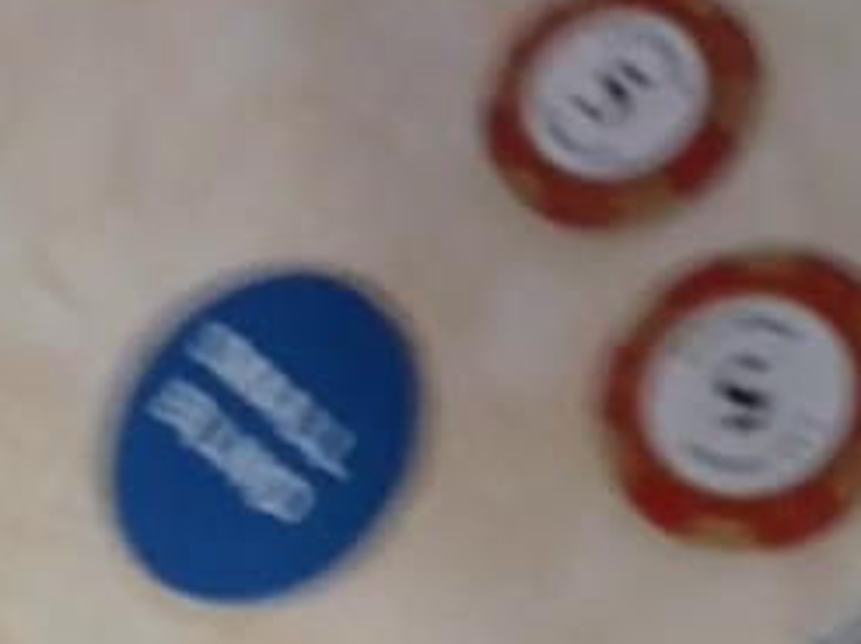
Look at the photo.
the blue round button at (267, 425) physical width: 49 mm
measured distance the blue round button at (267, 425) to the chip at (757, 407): 69 mm
